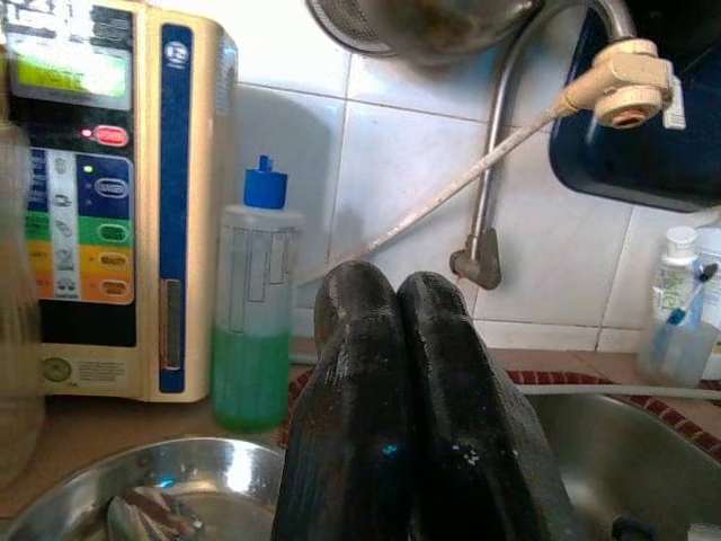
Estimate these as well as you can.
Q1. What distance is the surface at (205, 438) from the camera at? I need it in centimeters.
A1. 28.7 cm.

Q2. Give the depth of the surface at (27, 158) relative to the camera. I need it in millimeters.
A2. 268 mm.

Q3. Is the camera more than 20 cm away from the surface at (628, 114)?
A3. Yes.

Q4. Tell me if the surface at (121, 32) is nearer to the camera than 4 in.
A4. No.

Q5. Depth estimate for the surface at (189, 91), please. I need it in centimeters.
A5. 28.5 cm.

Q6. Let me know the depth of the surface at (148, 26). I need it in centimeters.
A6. 27.2 cm.

